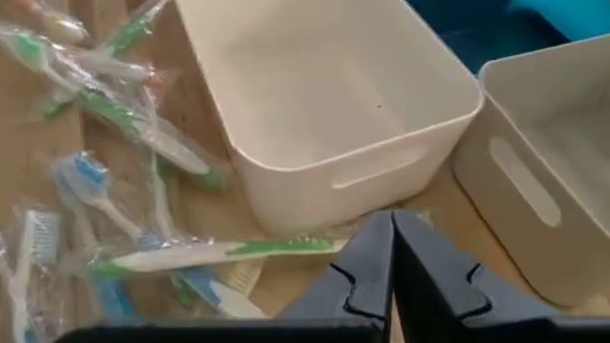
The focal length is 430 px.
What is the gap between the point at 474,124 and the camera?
9.69 inches

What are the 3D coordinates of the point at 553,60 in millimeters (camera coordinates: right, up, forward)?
(162, 72, 264)

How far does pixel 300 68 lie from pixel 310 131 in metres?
0.068

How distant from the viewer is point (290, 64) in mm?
353

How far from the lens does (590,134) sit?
31.7cm

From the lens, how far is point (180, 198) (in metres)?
0.268

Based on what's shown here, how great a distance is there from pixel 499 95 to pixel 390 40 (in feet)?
0.277

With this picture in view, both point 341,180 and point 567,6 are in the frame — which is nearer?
point 341,180

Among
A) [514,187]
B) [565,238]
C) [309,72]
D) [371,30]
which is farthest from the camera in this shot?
[309,72]

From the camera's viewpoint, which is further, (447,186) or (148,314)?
(447,186)

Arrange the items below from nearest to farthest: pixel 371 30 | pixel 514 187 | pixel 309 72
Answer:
pixel 514 187
pixel 371 30
pixel 309 72

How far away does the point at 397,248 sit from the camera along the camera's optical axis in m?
0.085

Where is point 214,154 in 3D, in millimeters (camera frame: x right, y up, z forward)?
(-58, 12, 292)

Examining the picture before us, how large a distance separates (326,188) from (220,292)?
0.070 m

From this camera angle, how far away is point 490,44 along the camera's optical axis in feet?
1.268

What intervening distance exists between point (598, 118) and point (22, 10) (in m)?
0.476

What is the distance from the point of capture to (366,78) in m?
0.340

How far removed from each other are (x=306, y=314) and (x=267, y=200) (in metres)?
0.166

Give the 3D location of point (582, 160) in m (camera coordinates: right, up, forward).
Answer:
(0.206, 0.008, 0.301)

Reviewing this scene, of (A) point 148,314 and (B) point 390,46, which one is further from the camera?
(B) point 390,46

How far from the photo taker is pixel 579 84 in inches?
11.91

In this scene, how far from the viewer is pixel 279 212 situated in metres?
0.232

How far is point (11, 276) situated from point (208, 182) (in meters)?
0.104
